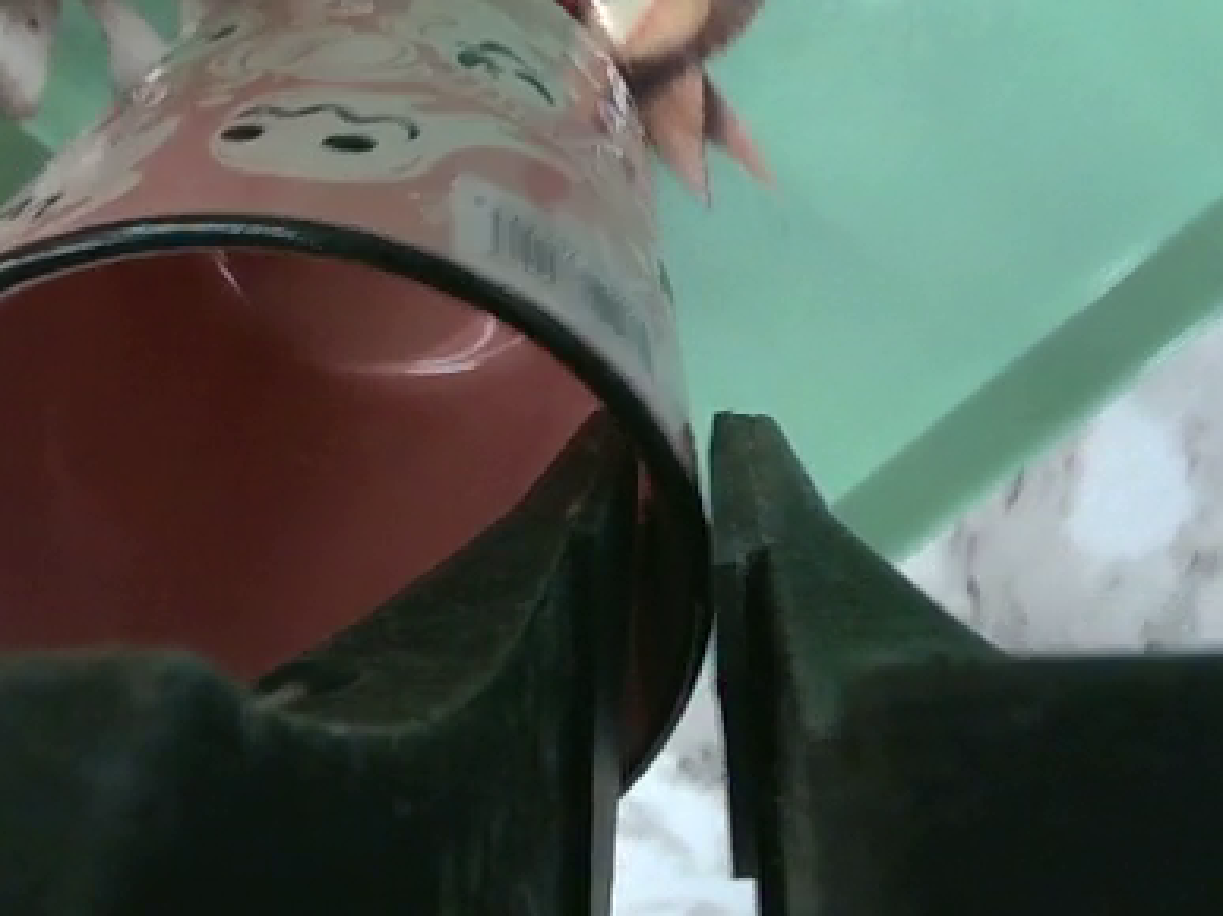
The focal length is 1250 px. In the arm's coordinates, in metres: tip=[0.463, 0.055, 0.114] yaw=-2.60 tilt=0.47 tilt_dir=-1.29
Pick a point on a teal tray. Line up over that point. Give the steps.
Teal tray: pixel (1082, 48)
Where the gripper would land: (676, 429)
Offset right in the image ≈ 0.086 m
Offset up in the image ≈ 0.022 m
Image right, in the arm's axes = (cos(yaw), sin(yaw)) = (cos(-2.60), sin(-2.60)) = (-0.857, -0.516)
Image up, in the arm's axes = (-sin(yaw), cos(yaw)) = (0.516, -0.857)
Move = offset right * image right + offset up * image up = 0.086 * (-0.857, -0.516) + 0.022 * (0.516, -0.857) = (-0.062, -0.063) m
Target = tip + move = (0.463, 0.055) + (-0.062, -0.063) = (0.401, -0.008) m
Distance to move = sqrt((-0.062)^2 + (-0.063)^2) = 0.088 m
Already lined up (within 0.02 m)? 0.088 >= 0.02, so no
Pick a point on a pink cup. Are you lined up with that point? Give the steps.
Pink cup: pixel (295, 320)
Where the gripper would land: (676, 429)
Offset right in the image ≈ -0.054 m
Offset up in the image ≈ -0.008 m (measured parallel to the ground, though from here the point appears above the landing spot)
Image right, in the arm's axes = (cos(yaw), sin(yaw)) = (cos(-2.60), sin(-2.60)) = (-0.857, -0.516)
Image up, in the arm's axes = (-sin(yaw), cos(yaw)) = (0.516, -0.857)
Move = offset right * image right + offset up * image up = -0.054 * (-0.857, -0.516) + (-0.008) * (0.516, -0.857) = (0.042, 0.035) m
Target = tip + move = (0.463, 0.055) + (0.042, 0.035) = (0.505, 0.090) m
Distance to move = sqrt(0.042^2 + 0.035^2) = 0.055 m
Lined up (within 0.02 m)? 0.055 >= 0.02, so no
